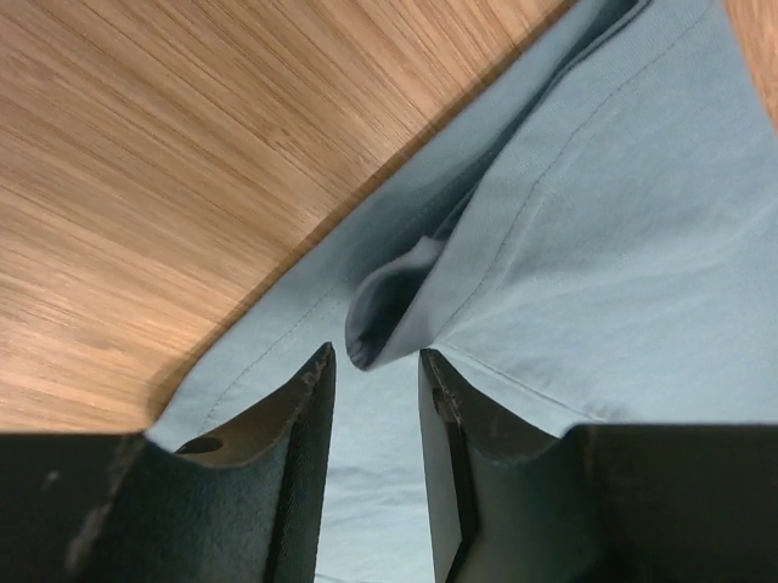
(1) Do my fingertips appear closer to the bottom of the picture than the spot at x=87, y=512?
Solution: no
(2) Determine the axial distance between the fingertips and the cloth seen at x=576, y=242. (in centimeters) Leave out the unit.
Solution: 3.3
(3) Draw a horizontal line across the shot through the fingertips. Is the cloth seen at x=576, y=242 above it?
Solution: yes
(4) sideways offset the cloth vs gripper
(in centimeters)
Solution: right: 6.6
